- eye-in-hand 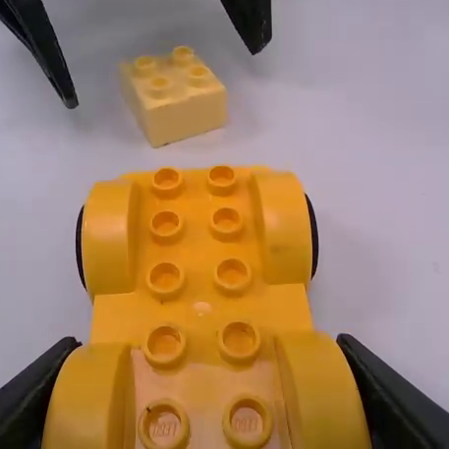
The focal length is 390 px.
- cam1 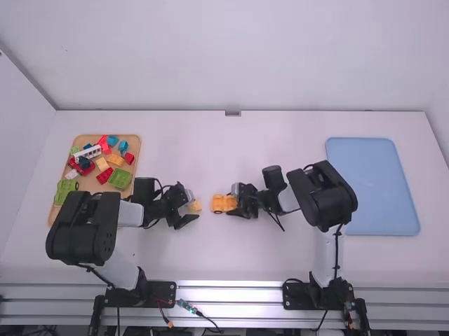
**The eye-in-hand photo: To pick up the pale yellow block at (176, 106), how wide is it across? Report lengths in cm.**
3.7 cm

